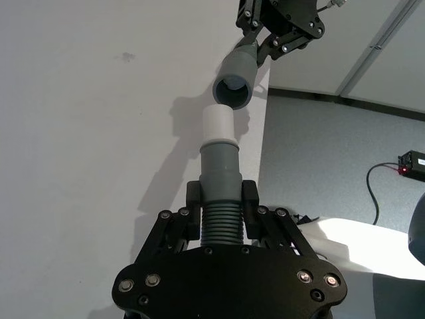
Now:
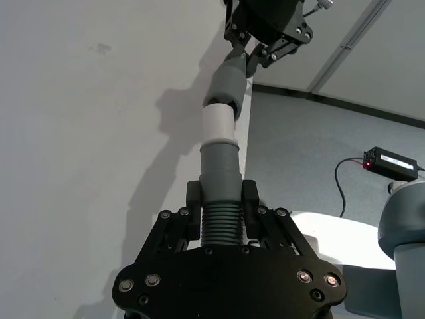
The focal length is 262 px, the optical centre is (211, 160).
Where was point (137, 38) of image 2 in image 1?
[160, 47]
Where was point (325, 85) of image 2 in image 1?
[355, 87]
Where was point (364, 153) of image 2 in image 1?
[399, 157]
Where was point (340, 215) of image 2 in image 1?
[374, 223]
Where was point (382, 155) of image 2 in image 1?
[419, 160]
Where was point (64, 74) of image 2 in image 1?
[93, 82]
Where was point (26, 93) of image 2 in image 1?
[61, 99]
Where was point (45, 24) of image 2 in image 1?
[78, 39]
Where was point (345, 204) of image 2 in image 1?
[379, 211]
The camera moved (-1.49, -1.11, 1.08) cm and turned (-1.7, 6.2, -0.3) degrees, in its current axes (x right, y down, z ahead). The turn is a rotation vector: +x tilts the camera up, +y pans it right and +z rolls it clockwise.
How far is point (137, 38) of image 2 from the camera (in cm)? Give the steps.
Same point in image 1: (160, 47)
Lens distortion: small
With the camera's turn undone = (160, 47) rotated by (1.7, -6.2, 0.3) degrees = (130, 34)
Parallax in x = 130 - 137 = -7 px, too small to triangulate
Depth by eye ~ 37.8 cm
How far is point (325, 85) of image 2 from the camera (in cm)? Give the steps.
Same point in image 1: (355, 87)
Lens distortion: small
With the camera's turn undone = (355, 87) rotated by (1.7, -6.2, 0.3) degrees = (321, 83)
Parallax in x = 321 - 325 = -4 px, too small to triangulate
Depth by eye ~ 138.8 cm
